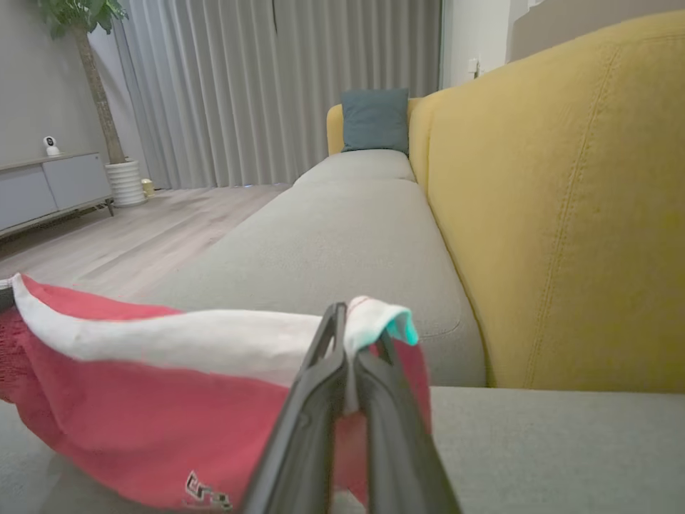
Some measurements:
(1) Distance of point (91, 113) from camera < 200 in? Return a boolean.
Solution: True
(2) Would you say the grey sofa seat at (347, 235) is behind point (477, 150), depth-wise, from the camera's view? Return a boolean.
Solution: True
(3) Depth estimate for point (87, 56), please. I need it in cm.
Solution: 291.9 cm
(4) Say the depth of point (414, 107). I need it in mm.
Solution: 2446 mm
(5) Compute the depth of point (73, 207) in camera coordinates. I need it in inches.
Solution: 99.8 in
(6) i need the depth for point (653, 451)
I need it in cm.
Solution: 23.0 cm
